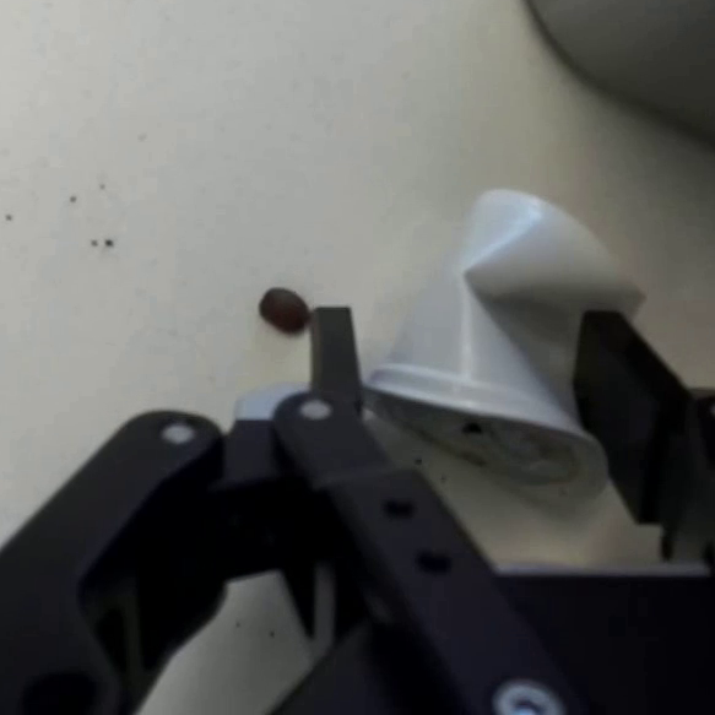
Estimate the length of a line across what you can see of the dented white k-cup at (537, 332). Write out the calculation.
True size: about 4.9 cm
Edges: (467, 460), (592, 233)
Size in the image = sqrt((592 - 467)^2 + (460 - 233)^2) = 259 px
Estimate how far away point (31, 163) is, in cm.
17.6
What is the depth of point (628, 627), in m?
0.089
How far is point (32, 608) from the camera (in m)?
0.088
